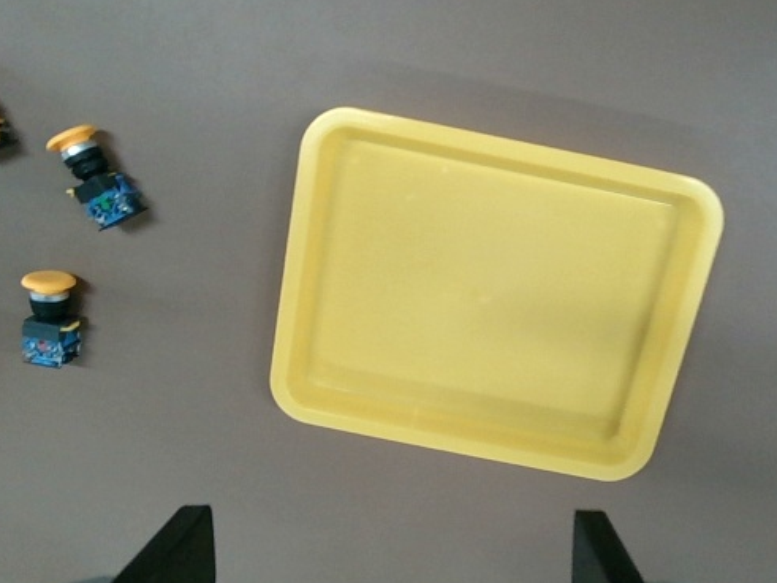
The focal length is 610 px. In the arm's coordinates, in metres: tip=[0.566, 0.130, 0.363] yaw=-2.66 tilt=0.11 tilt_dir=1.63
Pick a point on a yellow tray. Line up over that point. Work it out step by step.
Yellow tray: pixel (491, 295)
Going straight down, the gripper lands at: (443, 278)
Gap right in the picture ≈ 0.041 m
Gap up in the picture ≈ -0.015 m
Picture right, in the arm's axes = (cos(yaw), sin(yaw)) = (cos(-2.66), sin(-2.66)) = (-0.886, -0.463)
Picture up, in the arm's axes = (-sin(yaw), cos(yaw)) = (0.463, -0.886)
Move = gap right · picture right + gap up · picture up = 0.041 · (-0.886, -0.463) + (-0.015) · (0.463, -0.886) = (-0.043, -0.006) m
New position = tip + move = (0.566, 0.130) + (-0.043, -0.006) = (0.523, 0.124) m
Distance to move = √((-0.043)² + (-0.006)²) = 0.043 m
Lined up to begin with (within 0.02 m)? 0.043 ≥ 0.02, so no
